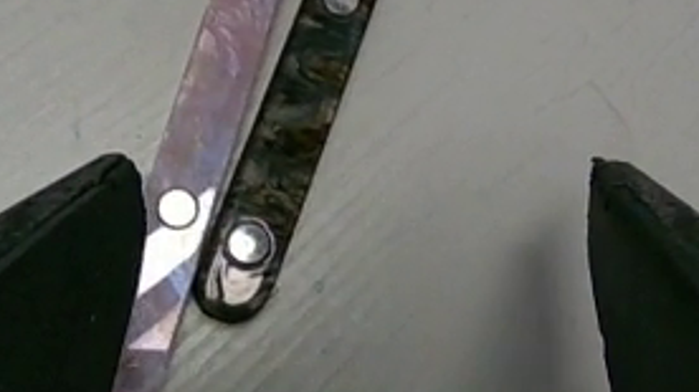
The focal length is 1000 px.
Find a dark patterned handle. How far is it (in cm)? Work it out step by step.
Position in the image: (300, 104)
Edges: (291, 25), (358, 49)
Span in the image = sqrt((358 - 291)^2 + (49 - 25)^2) = 71 px
Physical span ≈ 1.2 cm
Distance = focal length * physical span / span in the image = 1000 * 1.2 / 71 = 16.9 cm
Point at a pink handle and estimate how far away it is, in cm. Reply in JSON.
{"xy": [198, 147], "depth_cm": 16.2}
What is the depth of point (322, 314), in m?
0.162
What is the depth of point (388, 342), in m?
0.163
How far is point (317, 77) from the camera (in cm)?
17.0
